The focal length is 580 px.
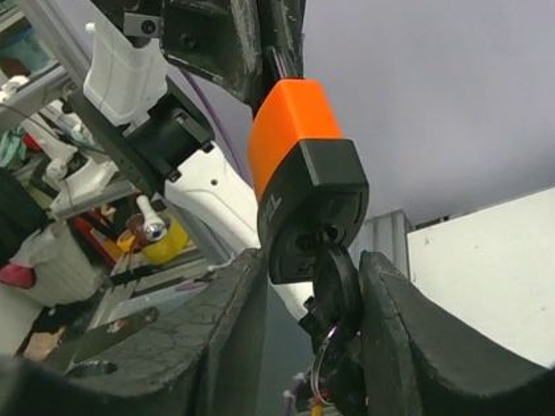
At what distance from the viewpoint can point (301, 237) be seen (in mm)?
157

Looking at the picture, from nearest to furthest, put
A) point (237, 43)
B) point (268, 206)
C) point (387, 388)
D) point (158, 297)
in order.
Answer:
point (387, 388) < point (268, 206) < point (237, 43) < point (158, 297)

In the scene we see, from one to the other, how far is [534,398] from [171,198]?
0.57 m

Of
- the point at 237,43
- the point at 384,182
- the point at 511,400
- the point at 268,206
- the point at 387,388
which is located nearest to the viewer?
the point at 511,400

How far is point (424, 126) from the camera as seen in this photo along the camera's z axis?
2.535 feet

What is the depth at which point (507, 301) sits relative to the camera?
644mm

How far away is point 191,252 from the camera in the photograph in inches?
42.34

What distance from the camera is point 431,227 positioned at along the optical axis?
31.92 inches

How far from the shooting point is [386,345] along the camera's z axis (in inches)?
3.78

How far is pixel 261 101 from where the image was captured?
0.18 metres

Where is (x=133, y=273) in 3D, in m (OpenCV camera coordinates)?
(-0.270, 0.123, 1.115)

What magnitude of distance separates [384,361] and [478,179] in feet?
2.51

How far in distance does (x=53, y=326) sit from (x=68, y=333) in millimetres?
146

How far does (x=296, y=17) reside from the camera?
19.4 cm

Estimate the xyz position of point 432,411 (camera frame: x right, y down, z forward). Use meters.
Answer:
(0.016, 0.021, 0.060)

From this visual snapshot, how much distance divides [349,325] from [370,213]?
2.450 ft

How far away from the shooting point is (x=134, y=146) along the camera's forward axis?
22.21 inches

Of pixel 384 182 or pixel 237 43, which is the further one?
pixel 384 182

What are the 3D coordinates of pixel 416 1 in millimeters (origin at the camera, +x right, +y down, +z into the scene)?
(170, -250, 679)

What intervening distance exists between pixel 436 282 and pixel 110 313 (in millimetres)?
601

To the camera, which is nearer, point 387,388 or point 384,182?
point 387,388

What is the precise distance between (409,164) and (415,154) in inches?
0.73

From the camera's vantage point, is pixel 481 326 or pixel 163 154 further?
pixel 481 326
